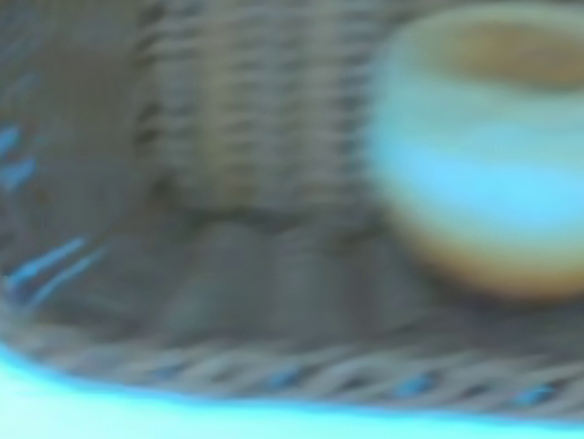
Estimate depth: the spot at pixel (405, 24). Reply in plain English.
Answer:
The depth of the spot at pixel (405, 24) is 10.5 in.
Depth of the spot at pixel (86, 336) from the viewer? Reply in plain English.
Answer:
The distance from the camera to the spot at pixel (86, 336) comes out to 8.3 in.
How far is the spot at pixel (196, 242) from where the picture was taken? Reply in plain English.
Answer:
The spot at pixel (196, 242) is at a depth of 10.1 in.
